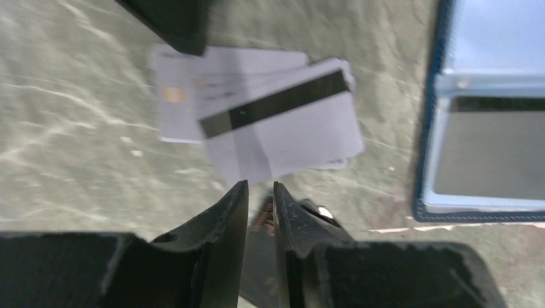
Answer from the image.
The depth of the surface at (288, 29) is 5.6 inches.
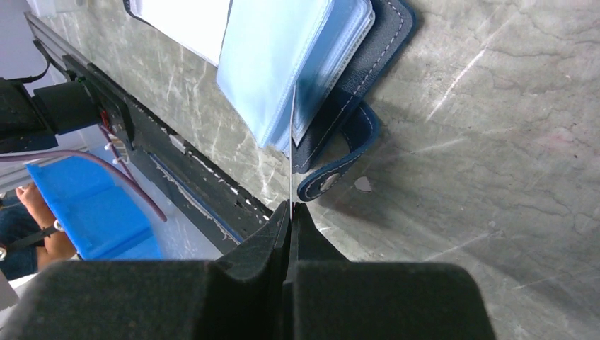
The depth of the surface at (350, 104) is 5.3 inches.
